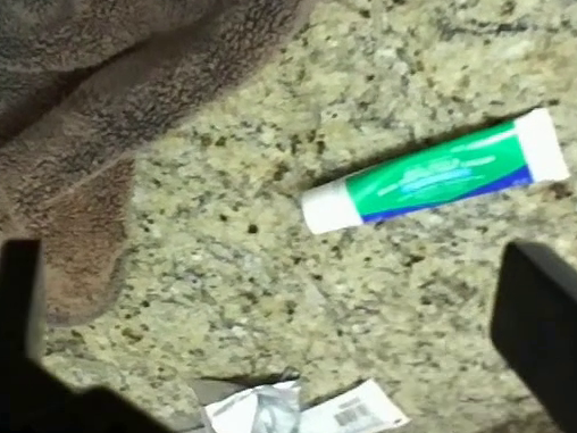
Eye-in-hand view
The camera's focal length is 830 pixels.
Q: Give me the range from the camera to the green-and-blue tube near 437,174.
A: Looks like 419 millimeters.
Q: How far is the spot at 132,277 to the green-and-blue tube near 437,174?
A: 196 millimeters
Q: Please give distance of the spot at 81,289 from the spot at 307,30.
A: My estimate is 178 millimeters.
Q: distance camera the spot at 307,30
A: About 392 millimeters.
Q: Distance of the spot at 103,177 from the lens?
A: 393 millimeters, roughly.
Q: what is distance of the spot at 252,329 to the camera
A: 522 millimeters, roughly.
